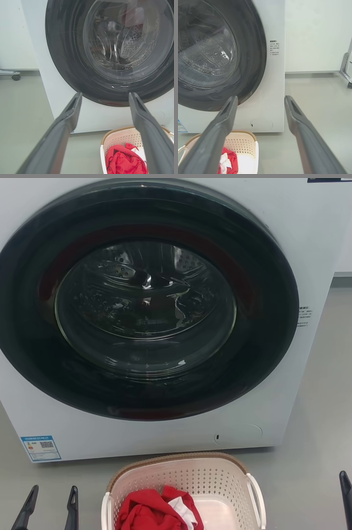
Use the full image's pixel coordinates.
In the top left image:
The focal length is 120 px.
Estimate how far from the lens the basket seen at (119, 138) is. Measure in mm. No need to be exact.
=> 475 millimetres
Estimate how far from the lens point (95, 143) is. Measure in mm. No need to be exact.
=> 581 millimetres
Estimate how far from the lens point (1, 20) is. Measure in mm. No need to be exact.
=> 879 millimetres
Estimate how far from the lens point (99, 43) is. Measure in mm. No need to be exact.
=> 401 millimetres
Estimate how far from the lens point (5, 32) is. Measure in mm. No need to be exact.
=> 902 millimetres
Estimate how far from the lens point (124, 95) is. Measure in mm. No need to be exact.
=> 435 millimetres
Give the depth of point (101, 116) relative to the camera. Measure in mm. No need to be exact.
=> 539 millimetres
